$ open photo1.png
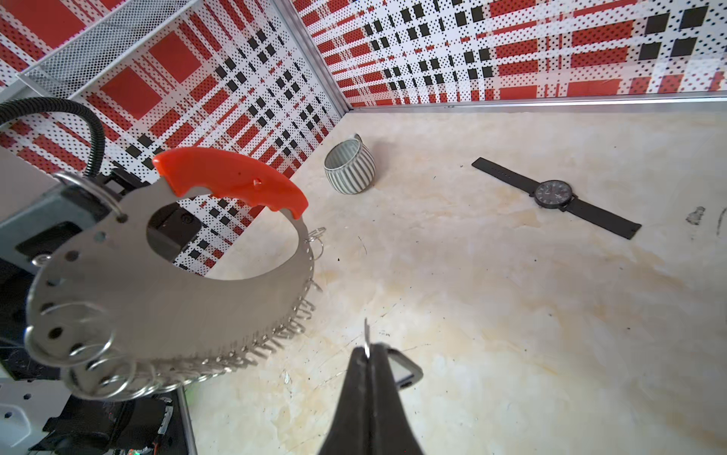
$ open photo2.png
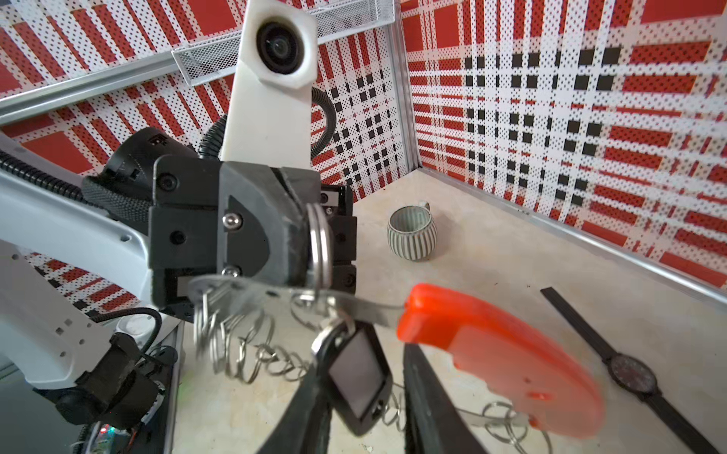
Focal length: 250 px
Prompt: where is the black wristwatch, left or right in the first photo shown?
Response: Right.

